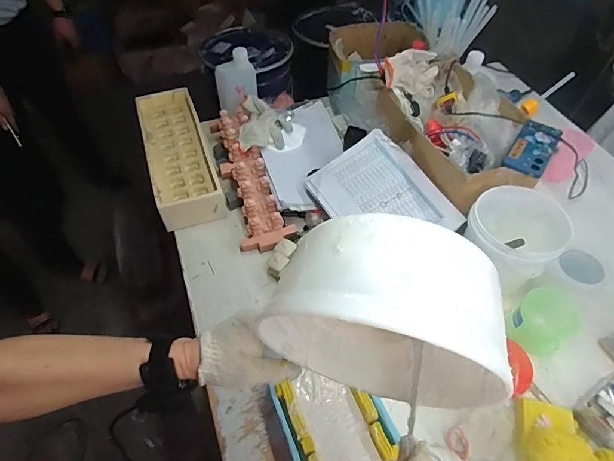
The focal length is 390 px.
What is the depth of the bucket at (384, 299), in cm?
37.0
